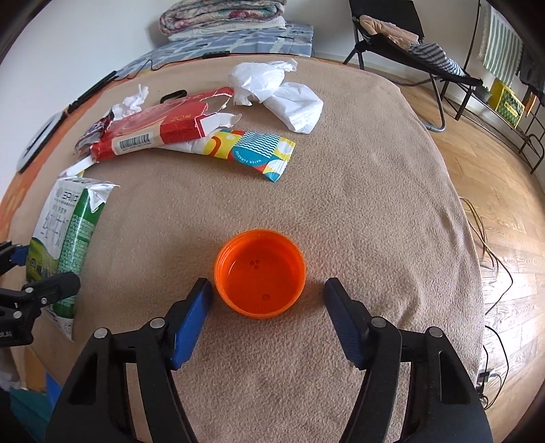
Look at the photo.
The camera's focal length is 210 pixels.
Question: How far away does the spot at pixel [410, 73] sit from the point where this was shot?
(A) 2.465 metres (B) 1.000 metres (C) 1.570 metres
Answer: B

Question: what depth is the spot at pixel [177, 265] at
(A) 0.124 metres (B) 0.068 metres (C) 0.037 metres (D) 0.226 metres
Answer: A

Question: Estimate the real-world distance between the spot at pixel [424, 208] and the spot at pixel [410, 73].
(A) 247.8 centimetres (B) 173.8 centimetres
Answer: B

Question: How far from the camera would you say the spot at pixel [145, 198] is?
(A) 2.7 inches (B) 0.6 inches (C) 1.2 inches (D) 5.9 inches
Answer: D

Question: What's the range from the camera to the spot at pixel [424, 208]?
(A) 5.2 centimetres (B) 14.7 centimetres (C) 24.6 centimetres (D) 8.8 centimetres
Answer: B

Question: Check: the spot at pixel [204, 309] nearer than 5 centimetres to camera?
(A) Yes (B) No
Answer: B

